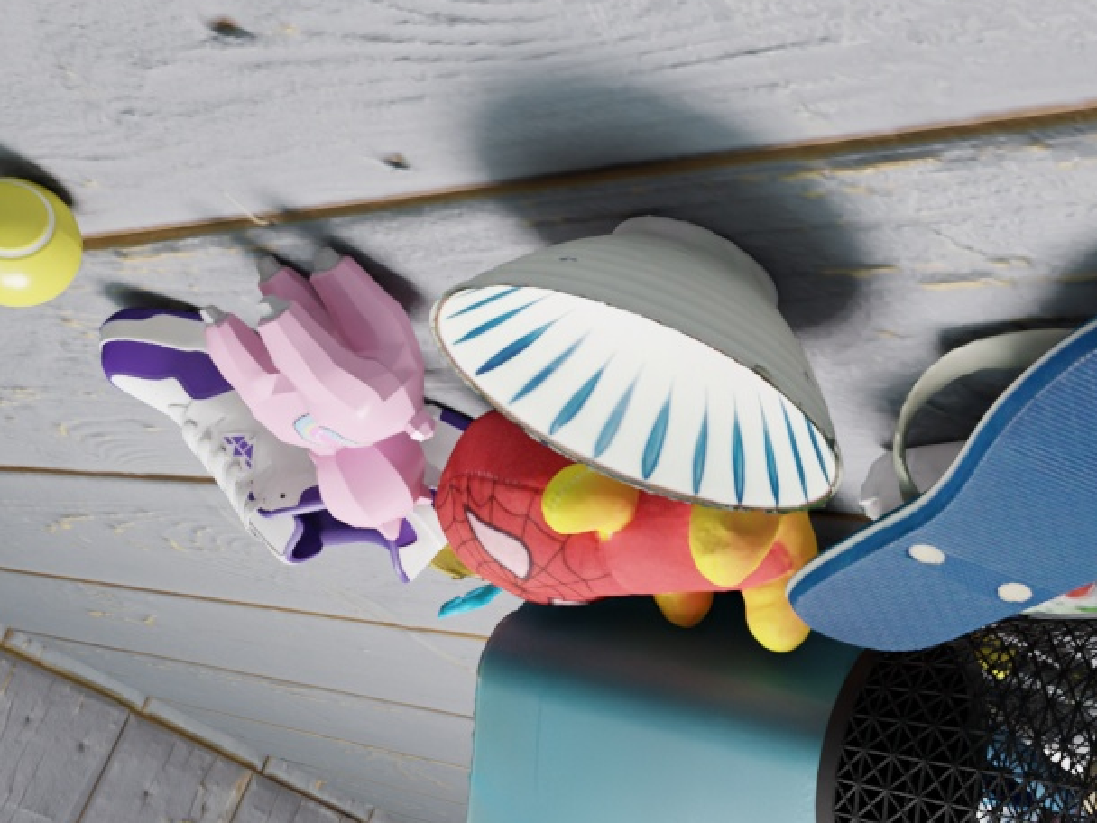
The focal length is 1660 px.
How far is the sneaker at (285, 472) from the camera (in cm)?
97.0
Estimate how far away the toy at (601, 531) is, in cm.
87.5
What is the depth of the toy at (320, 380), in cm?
84.9
